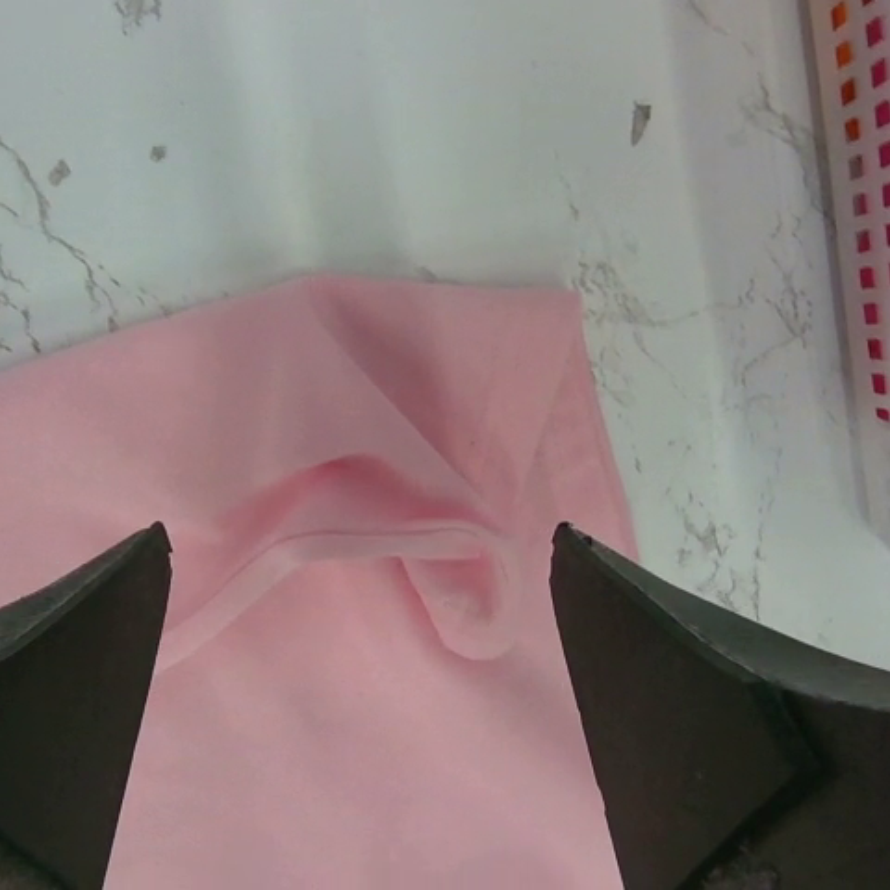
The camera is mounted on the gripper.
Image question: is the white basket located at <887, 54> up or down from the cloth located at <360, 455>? Up.
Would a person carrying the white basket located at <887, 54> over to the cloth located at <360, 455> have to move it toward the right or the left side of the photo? Left.
